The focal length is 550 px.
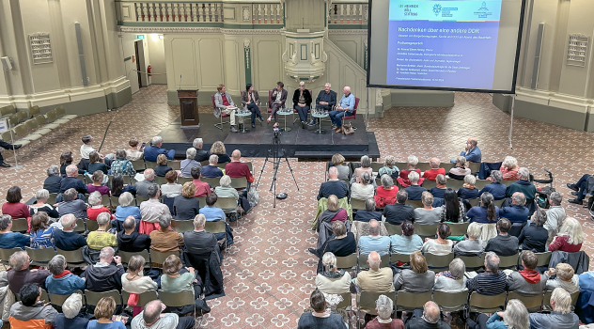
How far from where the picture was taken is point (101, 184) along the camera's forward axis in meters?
9.29

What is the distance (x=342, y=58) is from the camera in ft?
50.4

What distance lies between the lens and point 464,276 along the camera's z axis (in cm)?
619

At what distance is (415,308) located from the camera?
6.16 meters

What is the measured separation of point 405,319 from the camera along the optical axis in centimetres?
682

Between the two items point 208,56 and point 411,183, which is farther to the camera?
point 208,56

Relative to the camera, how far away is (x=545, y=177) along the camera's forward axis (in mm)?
11102

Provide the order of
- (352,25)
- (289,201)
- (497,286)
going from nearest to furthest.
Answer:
(497,286), (289,201), (352,25)

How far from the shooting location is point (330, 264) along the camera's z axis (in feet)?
20.2

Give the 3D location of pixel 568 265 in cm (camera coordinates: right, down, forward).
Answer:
(290, 108, 591)

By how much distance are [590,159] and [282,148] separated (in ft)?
22.4

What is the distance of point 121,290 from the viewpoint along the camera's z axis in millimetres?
6223

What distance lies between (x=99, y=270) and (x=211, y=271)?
5.10 feet

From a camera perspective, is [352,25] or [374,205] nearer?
[374,205]

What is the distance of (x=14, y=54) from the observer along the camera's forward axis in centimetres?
1449

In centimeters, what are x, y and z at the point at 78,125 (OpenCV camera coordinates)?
(-601, -107, 1520)

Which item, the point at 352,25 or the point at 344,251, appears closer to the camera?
the point at 344,251

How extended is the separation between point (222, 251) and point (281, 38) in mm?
8898

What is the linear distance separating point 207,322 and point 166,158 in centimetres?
410

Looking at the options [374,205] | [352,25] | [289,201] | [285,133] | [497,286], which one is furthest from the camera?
[352,25]

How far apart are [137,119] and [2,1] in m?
4.46

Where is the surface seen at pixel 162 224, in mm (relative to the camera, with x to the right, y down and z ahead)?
(-1719, 761, 7047)

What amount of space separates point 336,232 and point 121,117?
11.0 metres
